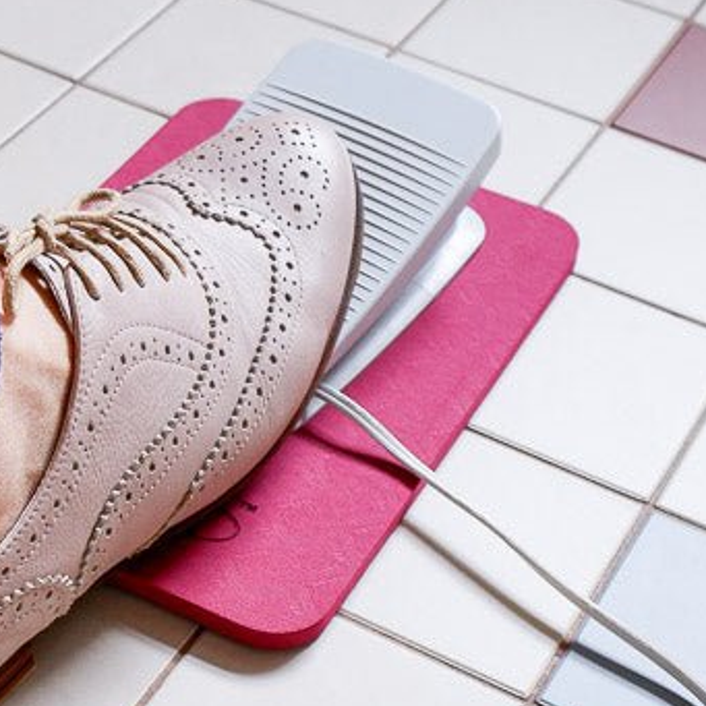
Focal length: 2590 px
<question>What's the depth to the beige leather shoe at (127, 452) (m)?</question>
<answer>0.722</answer>
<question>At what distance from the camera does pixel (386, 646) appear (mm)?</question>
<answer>764</answer>
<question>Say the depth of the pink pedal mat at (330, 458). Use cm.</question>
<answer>81.0</answer>
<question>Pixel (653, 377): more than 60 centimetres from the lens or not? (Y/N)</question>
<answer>Y</answer>
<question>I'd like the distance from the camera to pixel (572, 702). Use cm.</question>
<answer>75.4</answer>
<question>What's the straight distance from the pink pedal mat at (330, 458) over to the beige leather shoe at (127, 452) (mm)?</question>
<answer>107</answer>
